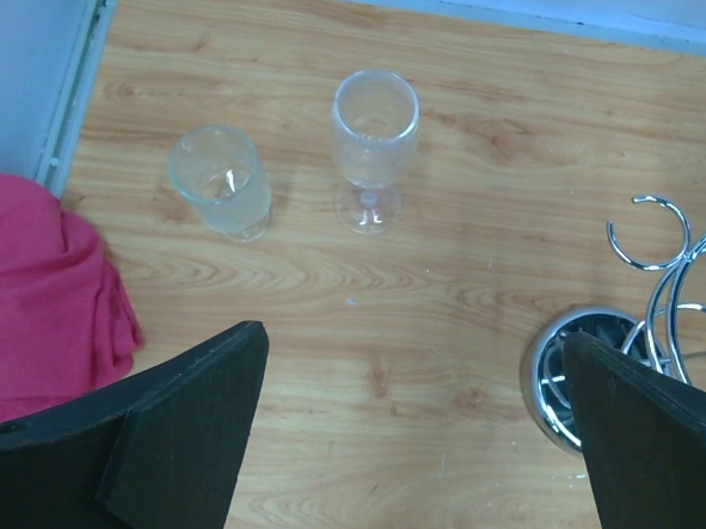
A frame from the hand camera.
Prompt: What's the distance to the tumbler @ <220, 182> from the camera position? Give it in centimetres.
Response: ~47.6 cm

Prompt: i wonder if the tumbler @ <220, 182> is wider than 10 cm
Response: no

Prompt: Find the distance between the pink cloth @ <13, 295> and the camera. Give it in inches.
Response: ~16.0 in

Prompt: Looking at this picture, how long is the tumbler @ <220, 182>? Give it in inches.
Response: ~4.1 in

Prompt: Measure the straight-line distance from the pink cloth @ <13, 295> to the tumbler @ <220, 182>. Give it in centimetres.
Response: ~18.7 cm

